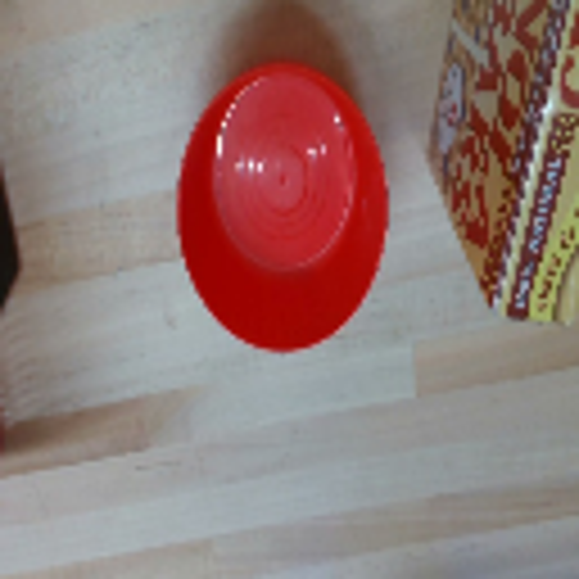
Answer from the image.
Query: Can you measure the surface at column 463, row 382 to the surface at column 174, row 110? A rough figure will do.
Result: 22 centimeters
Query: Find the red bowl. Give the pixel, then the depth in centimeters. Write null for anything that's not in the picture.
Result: column 282, row 205, 32 centimeters
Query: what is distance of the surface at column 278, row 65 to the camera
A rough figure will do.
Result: 27 centimeters
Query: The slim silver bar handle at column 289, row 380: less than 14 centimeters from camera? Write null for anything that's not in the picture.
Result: null
